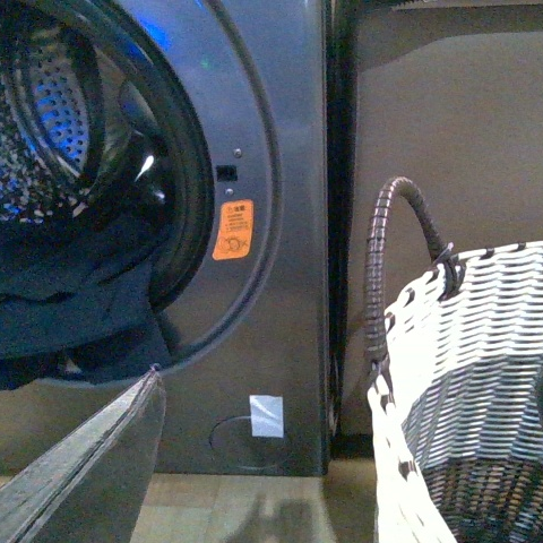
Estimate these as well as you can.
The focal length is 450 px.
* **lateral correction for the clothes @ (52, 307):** left
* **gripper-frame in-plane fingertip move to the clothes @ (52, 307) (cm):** left by 26, down by 18
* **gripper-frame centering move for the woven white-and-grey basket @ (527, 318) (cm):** right by 17, down by 14
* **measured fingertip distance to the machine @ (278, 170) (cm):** 28
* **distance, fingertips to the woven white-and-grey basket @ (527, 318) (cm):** 31
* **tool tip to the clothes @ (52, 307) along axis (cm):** 30
